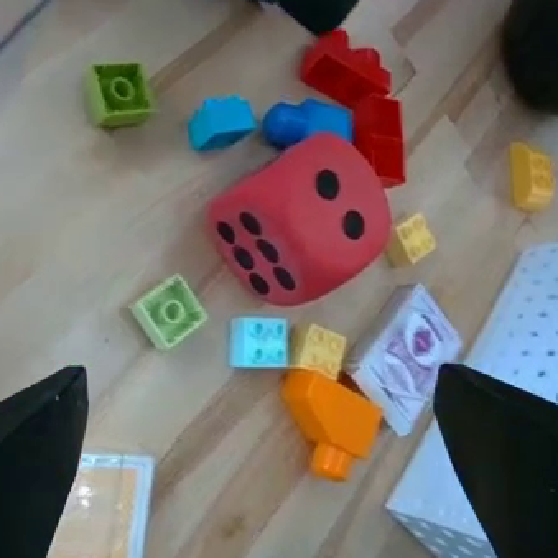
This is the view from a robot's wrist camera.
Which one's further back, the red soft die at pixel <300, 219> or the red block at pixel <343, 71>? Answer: The red block
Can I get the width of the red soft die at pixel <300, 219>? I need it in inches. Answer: 4.1 inches
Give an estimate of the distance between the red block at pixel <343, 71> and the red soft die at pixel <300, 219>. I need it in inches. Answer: 6.4 inches
